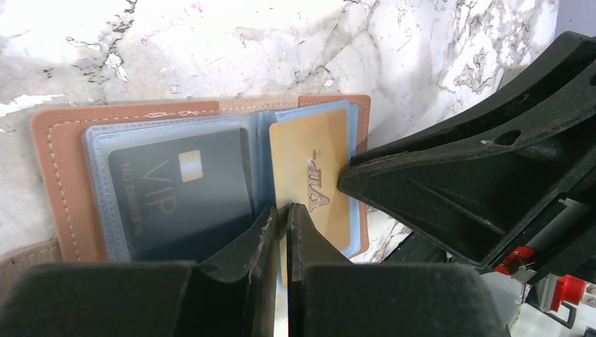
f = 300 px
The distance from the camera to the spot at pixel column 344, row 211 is 182 mm.
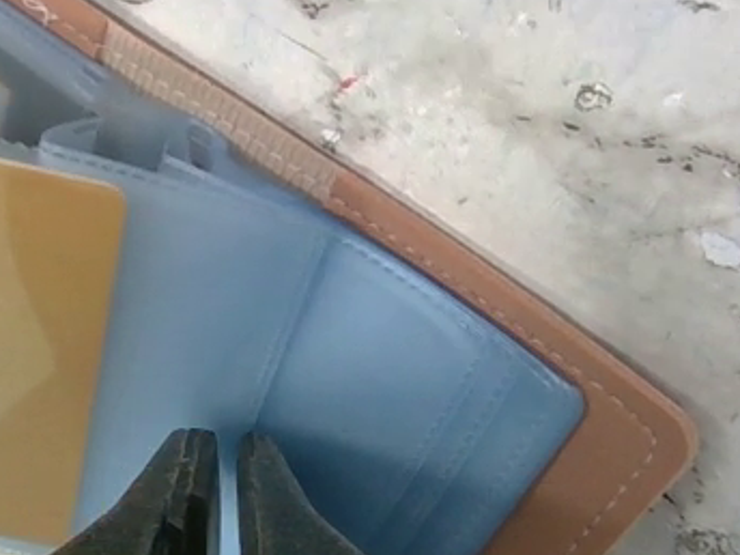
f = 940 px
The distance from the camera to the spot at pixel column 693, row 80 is 110 mm.
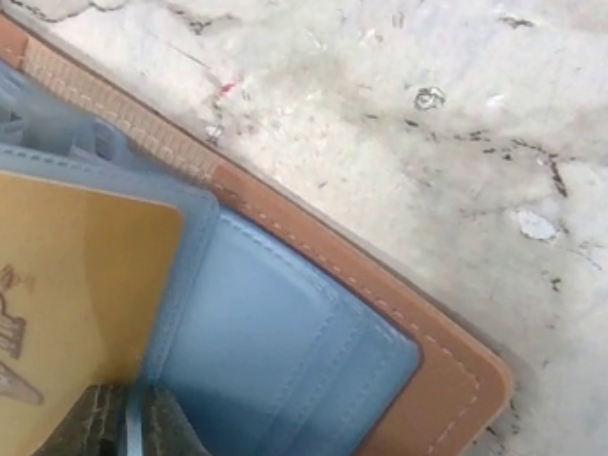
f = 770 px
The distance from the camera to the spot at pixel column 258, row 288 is 131 mm.
